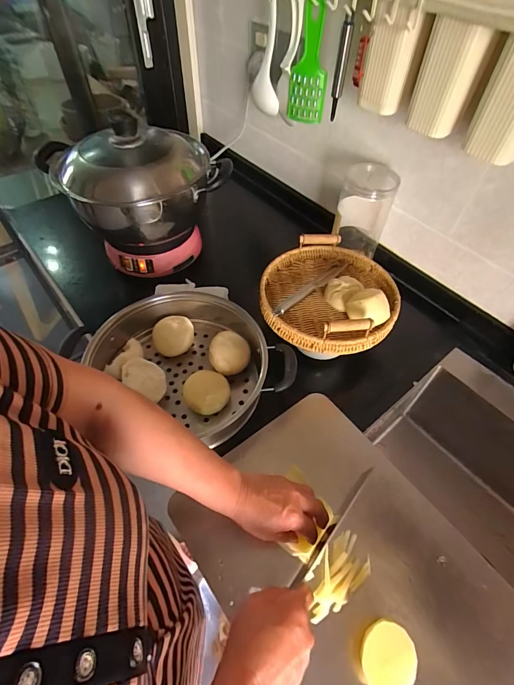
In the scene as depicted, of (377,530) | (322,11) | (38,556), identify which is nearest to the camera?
(38,556)

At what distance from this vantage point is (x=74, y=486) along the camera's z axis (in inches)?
8.24

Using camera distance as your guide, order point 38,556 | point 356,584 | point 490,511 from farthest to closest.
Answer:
point 490,511, point 356,584, point 38,556

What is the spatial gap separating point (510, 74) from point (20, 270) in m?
1.26

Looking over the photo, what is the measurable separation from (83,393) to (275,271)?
0.43m

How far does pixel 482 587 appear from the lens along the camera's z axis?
1.379 feet

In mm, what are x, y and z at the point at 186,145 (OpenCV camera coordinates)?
(-131, -364, 647)

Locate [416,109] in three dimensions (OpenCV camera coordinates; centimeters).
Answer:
(23.9, -35.1, 52.4)

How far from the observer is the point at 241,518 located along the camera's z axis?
0.39 metres

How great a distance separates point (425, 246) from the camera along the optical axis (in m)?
0.68

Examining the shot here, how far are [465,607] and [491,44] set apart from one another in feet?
2.24

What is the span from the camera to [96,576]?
19.5 centimetres

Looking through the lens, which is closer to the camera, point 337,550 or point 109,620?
point 109,620

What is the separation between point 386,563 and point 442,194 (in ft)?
1.93

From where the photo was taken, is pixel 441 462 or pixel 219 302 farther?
pixel 441 462

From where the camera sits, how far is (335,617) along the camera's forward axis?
0.41 m

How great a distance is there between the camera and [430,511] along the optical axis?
46.8cm

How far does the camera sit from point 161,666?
259mm

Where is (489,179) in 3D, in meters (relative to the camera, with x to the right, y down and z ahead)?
(0.359, -0.252, 0.534)

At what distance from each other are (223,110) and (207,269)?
1.394ft

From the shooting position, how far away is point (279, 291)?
621mm

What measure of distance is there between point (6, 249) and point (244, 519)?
1.09 meters

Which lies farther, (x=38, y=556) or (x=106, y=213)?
(x=106, y=213)
